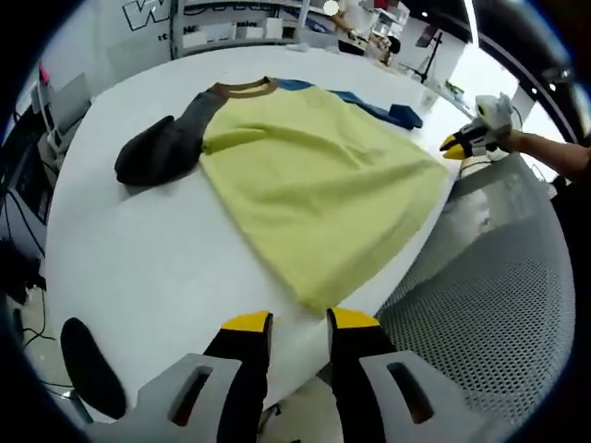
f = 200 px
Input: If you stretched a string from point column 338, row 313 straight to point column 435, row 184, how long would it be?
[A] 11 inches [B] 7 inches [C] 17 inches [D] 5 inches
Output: [A]
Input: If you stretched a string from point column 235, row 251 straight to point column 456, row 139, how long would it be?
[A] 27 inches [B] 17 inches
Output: [B]
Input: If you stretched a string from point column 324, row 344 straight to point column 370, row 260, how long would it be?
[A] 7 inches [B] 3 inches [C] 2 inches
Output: [B]
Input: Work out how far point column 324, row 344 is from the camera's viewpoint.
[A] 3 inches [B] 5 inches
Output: [B]
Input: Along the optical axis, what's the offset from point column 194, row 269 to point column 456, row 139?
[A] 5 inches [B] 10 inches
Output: [A]
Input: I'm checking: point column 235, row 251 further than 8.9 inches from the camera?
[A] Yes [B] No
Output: [B]
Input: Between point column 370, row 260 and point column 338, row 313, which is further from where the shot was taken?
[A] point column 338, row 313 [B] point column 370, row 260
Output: [B]
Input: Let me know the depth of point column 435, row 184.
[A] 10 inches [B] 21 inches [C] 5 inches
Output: [A]
